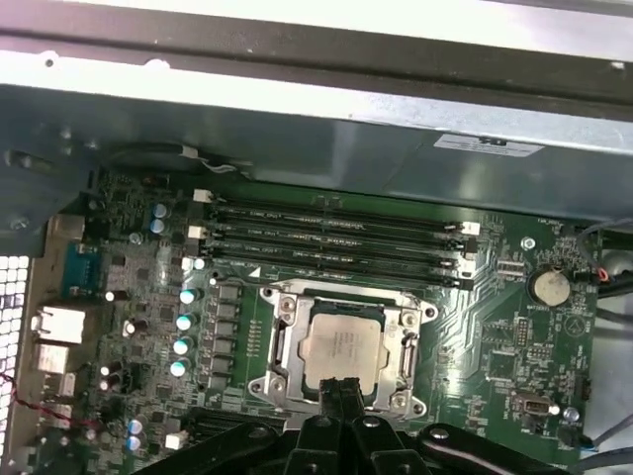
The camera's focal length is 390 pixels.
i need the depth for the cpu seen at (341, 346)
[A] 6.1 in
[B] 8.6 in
B
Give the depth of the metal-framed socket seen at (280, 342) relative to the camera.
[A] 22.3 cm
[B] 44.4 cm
A
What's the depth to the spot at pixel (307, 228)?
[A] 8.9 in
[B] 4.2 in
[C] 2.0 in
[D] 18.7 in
A
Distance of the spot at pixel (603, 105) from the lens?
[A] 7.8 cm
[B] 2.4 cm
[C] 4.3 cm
A
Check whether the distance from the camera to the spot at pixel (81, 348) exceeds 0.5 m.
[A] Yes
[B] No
B
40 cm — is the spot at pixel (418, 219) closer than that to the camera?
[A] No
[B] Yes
B
